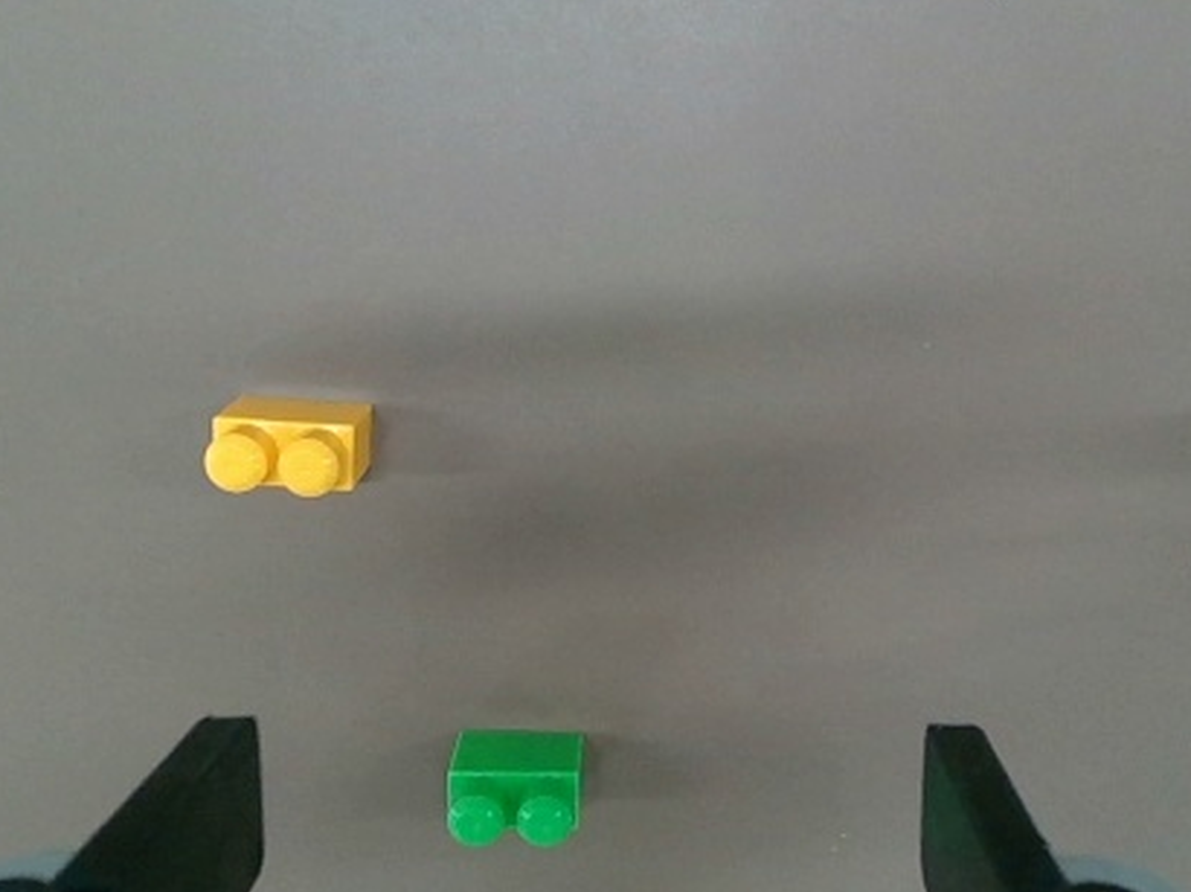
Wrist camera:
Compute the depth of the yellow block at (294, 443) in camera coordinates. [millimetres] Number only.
486
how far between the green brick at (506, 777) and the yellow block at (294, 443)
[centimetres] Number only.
19.2
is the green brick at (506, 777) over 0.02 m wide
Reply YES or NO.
YES
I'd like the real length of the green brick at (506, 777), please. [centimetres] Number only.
6.2
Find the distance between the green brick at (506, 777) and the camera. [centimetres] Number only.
53.6
